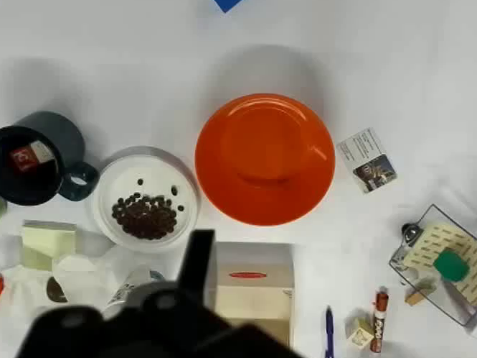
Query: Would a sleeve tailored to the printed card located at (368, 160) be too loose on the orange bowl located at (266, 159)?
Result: No
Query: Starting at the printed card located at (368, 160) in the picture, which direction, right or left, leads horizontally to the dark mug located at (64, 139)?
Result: Left
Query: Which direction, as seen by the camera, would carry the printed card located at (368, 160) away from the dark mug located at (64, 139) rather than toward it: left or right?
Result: Right
